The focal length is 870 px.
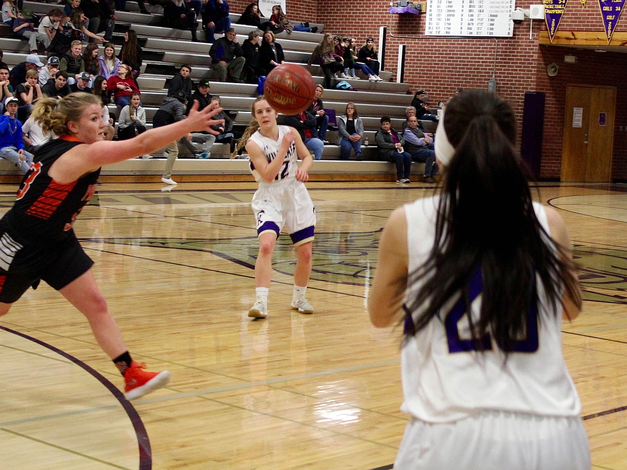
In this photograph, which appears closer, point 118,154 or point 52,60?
point 118,154

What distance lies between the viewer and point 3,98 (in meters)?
13.2

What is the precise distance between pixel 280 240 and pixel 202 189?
4.86m

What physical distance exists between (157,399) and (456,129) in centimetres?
264

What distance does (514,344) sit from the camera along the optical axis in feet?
5.32

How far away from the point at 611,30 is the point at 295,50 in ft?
22.9

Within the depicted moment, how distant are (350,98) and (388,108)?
926 mm

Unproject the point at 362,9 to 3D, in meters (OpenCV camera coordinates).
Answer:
(1.24, -5.65, 21.89)

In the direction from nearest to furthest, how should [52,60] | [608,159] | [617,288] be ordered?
[617,288]
[52,60]
[608,159]

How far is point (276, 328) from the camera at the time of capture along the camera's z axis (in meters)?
5.41

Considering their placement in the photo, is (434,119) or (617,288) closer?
(617,288)

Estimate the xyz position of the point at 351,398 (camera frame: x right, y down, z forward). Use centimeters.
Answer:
(17, 75, 401)

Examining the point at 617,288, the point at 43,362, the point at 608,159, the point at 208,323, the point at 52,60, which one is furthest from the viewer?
the point at 608,159

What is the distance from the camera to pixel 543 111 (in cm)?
1973

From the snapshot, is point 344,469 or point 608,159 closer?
point 344,469

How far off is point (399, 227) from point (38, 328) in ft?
12.9

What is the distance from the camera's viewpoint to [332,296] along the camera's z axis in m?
6.52

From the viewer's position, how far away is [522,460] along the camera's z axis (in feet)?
5.04

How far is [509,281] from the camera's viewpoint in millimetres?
1593

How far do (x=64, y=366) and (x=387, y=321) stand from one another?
2974 millimetres

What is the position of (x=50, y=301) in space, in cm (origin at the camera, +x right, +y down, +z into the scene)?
(-180, 45, 596)

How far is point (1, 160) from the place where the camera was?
12783mm

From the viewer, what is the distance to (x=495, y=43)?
19.8 meters
